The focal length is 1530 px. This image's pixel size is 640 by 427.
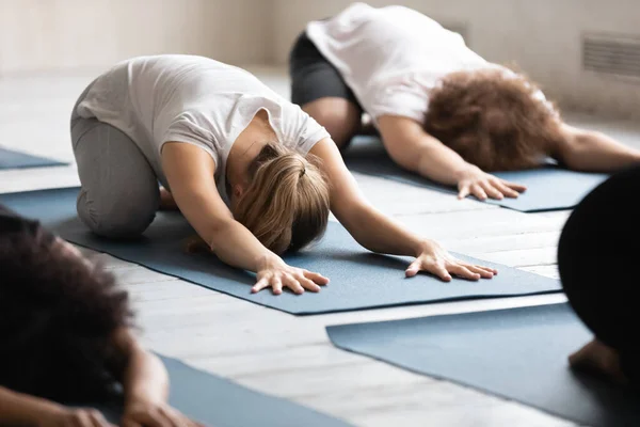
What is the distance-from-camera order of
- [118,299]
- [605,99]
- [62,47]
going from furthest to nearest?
[62,47]
[605,99]
[118,299]

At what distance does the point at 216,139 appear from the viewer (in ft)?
12.8

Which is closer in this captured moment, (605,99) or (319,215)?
(319,215)

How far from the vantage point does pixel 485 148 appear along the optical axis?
562cm

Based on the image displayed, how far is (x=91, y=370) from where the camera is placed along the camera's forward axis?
2.43m

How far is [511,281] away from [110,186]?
1223 millimetres

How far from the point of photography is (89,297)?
237 cm

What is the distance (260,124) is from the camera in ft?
13.4

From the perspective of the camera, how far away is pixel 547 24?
872cm

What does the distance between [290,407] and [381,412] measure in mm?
153

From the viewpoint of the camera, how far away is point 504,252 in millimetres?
4203

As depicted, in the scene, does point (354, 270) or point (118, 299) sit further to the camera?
point (354, 270)

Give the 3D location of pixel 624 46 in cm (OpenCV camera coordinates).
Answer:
(160, -88, 802)

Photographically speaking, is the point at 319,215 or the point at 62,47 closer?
the point at 319,215

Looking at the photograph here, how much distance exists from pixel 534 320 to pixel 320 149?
105cm

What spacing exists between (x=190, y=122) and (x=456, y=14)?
6.15 meters

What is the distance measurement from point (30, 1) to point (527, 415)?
9301mm

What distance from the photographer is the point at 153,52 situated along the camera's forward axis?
1199 cm

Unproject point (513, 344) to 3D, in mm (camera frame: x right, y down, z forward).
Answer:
(386, 260, 3039)

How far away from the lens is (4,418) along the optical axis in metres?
2.23

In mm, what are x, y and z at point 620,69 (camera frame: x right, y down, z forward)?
(1600, -764, 8127)

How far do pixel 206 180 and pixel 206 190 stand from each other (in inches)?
1.4

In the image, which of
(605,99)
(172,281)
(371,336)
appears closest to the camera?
(371,336)
